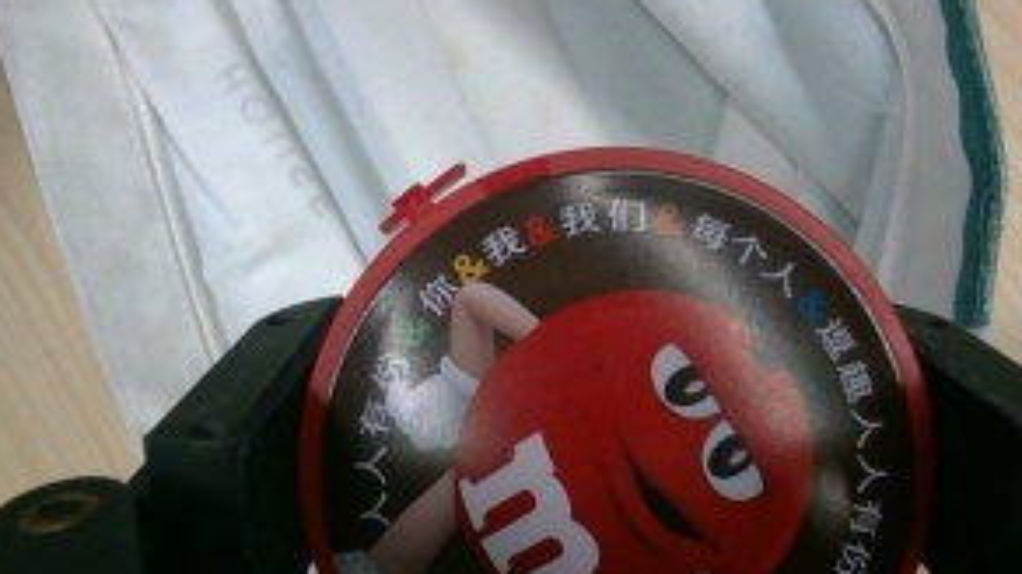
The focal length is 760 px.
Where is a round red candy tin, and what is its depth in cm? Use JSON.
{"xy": [617, 449], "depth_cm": 7.4}
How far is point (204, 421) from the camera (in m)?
0.067
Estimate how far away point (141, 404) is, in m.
0.209
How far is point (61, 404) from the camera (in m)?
0.239
